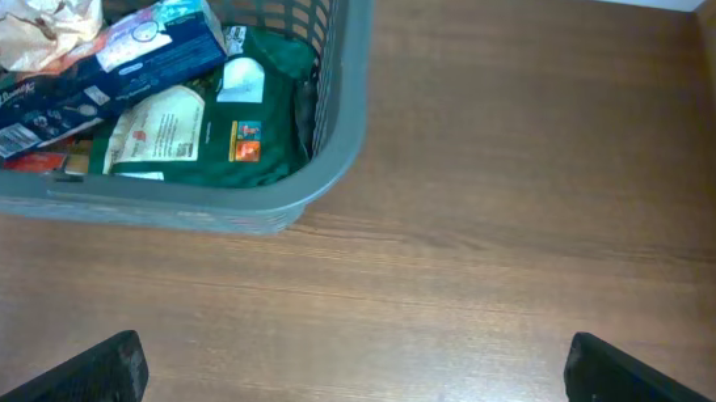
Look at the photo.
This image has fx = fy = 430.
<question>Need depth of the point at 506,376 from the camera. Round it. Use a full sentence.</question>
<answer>In this image, the depth of the point at 506,376 is roughly 20in.</answer>
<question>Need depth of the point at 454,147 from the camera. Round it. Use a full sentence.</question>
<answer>In this image, the depth of the point at 454,147 is roughly 23in.</answer>
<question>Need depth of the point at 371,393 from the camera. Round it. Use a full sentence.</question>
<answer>In this image, the depth of the point at 371,393 is roughly 19in.</answer>
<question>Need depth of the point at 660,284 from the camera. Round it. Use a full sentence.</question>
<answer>In this image, the depth of the point at 660,284 is roughly 22in.</answer>
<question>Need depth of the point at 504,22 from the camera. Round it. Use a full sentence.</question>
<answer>In this image, the depth of the point at 504,22 is roughly 25in.</answer>
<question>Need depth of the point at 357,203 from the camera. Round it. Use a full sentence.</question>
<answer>In this image, the depth of the point at 357,203 is roughly 21in.</answer>
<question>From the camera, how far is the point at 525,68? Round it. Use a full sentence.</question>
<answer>From the viewpoint of this photo, the point at 525,68 is 25in away.</answer>
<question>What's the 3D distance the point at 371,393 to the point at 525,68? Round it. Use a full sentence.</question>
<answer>A string stretched from the point at 371,393 to the point at 525,68 would measure 19in.</answer>
